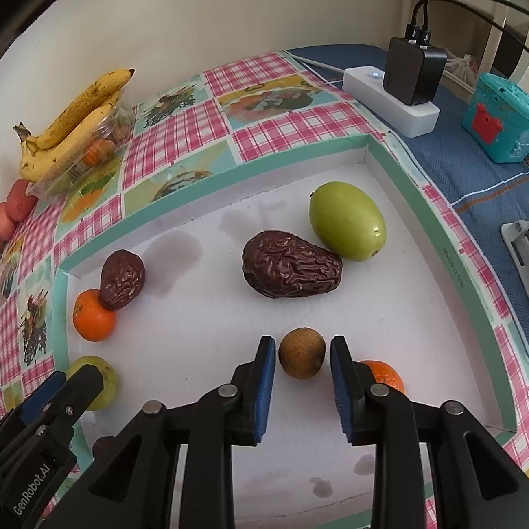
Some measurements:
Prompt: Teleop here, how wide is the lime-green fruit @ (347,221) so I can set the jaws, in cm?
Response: 4.9 centimeters

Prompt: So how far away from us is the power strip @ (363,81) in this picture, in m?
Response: 0.193 meters

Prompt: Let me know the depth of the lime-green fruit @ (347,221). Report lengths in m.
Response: 0.126 meters

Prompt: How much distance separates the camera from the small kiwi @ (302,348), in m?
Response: 0.115 meters

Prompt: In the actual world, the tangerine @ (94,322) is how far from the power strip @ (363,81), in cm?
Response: 31.8 centimeters

